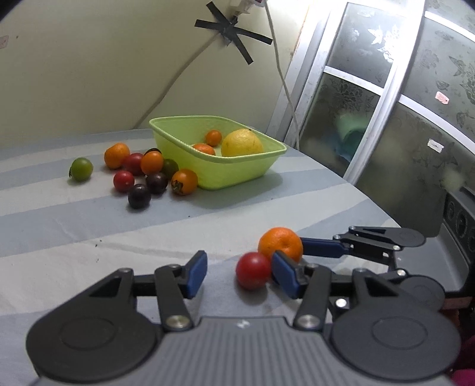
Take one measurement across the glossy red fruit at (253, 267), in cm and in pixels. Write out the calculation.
Actual size ≈ 3.1 cm
Endpoints: (253, 251), (253, 290)
Size in pixels = 290 - 251 = 39 px
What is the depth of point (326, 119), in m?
0.603
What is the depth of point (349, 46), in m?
0.473
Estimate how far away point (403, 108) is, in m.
0.398
